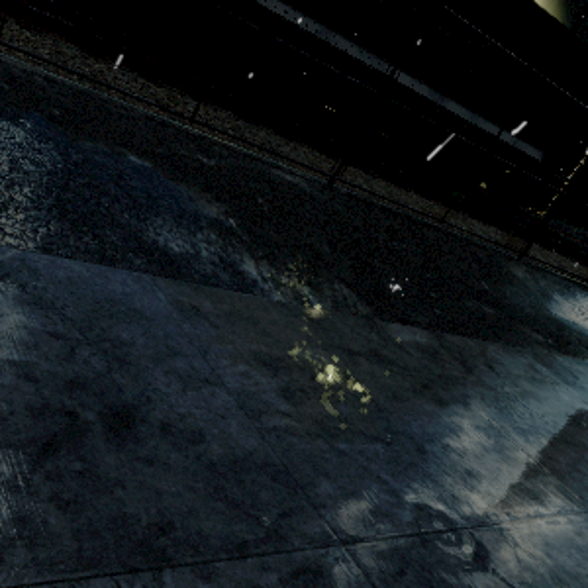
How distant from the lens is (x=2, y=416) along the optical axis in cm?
123

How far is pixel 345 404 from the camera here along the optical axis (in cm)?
217

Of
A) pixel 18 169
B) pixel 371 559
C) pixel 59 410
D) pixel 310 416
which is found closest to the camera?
pixel 59 410

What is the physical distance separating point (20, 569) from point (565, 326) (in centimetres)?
920

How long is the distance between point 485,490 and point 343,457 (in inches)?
22.5

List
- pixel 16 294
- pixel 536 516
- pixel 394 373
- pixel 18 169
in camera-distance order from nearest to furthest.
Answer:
pixel 16 294 → pixel 536 516 → pixel 394 373 → pixel 18 169

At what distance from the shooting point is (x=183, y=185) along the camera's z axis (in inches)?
177

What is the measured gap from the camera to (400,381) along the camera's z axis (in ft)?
8.67

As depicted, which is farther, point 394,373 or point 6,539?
point 394,373

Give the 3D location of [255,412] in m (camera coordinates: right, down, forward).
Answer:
(-0.12, 0.35, 1.80)

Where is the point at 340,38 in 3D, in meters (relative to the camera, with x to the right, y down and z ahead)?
(0.77, -4.91, 12.95)

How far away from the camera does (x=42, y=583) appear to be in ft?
3.08

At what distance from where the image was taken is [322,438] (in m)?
1.87

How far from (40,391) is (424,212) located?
7.95 metres

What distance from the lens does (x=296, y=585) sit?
1.26 meters

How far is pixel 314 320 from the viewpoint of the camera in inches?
109

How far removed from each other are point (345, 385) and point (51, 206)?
205cm

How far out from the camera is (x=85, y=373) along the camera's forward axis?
152cm

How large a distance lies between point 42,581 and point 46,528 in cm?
11

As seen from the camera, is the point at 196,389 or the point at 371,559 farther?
the point at 196,389

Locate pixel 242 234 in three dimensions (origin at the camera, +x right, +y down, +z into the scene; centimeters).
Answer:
(-40, -41, 452)

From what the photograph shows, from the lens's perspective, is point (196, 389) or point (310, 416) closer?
point (196, 389)

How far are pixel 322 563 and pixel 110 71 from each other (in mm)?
6301
